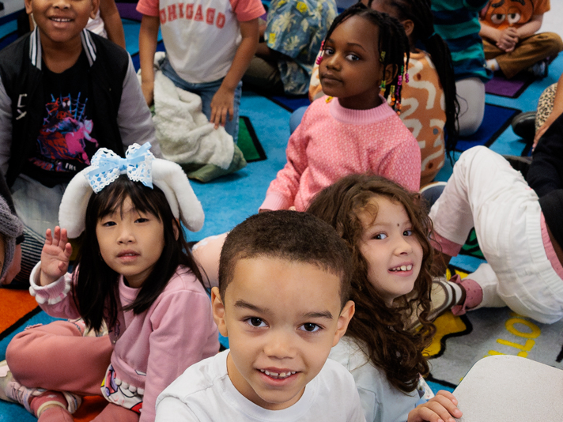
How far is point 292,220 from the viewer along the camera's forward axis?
1287 mm

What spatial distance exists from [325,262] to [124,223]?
0.68 m

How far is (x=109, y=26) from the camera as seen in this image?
3.32 meters

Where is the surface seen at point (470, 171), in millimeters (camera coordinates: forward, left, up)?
(2396, -440, 92)

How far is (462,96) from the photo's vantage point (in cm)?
371

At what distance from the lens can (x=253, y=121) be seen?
391 cm

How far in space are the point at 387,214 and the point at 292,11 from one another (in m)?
2.29

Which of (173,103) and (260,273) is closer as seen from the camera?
(260,273)

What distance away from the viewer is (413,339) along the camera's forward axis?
1698 millimetres

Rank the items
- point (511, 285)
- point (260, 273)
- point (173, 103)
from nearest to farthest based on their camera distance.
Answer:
point (260, 273)
point (511, 285)
point (173, 103)

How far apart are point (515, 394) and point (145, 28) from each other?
7.91 ft

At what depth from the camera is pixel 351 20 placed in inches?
91.6

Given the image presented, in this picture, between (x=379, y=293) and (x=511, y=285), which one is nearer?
(x=379, y=293)

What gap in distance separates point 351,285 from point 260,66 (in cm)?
259

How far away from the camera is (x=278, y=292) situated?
3.92 ft

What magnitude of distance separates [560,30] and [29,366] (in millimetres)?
3798

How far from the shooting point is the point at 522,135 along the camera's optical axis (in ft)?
12.4

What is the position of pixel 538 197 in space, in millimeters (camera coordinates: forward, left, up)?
(2513, -621, 33)

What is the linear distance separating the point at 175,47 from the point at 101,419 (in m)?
1.86

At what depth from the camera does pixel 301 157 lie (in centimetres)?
251

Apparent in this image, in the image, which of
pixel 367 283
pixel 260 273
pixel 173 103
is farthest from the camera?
pixel 173 103

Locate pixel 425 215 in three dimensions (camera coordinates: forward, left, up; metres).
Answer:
(1.86, -0.26, -0.01)

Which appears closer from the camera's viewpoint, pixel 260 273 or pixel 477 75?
pixel 260 273
